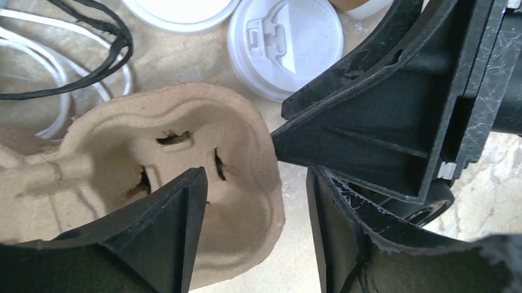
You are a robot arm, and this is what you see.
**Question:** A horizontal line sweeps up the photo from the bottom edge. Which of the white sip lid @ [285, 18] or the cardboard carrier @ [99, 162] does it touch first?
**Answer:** The cardboard carrier

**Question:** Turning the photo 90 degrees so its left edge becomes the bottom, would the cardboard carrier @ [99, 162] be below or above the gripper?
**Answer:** Below

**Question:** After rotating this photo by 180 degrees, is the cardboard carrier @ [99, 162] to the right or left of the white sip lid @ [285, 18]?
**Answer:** Right

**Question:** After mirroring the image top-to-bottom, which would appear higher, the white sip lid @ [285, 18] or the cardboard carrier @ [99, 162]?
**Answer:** The cardboard carrier

